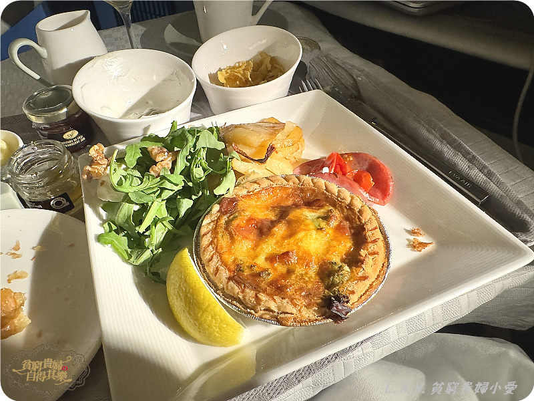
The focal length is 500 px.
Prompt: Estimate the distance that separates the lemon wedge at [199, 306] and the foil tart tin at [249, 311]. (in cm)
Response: roughly 2.9 centimetres

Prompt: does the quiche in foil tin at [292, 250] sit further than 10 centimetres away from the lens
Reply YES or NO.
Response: YES

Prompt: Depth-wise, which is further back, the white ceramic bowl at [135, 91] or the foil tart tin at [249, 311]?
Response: the white ceramic bowl

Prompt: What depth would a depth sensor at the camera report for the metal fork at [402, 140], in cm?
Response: roughly 37.1 centimetres

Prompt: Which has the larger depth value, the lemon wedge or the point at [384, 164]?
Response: the point at [384, 164]

